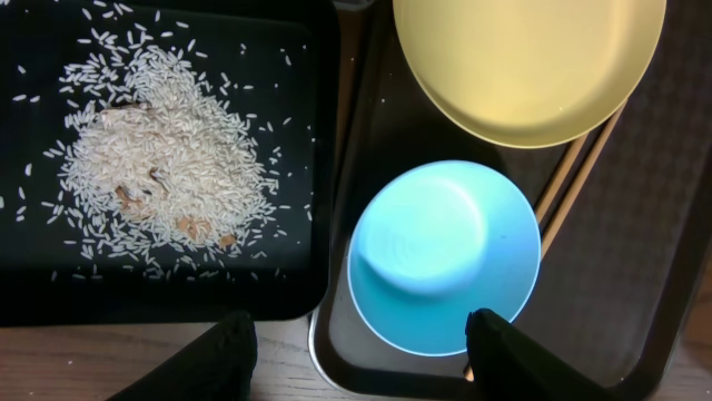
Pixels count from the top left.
Sideways and up-down adjustment to point the claw at the black tray at pixel (273, 23)?
[A] left 52 mm, then down 73 mm
[B] right 52 mm, then up 73 mm
[C] left 52 mm, then up 73 mm
[D] right 52 mm, then down 73 mm

C

Would lining up on the light blue bowl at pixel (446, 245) mean heading right?
[A] No
[B] Yes

B

Check the distance from my fingertips to the large dark brown serving tray at pixel (604, 311).
[A] 86 mm
[B] 129 mm
[C] 289 mm
[D] 193 mm

C

Along the gripper's pointing direction, how far is the fingertip plane from the light blue bowl?
[A] 149 mm
[B] 72 mm

A

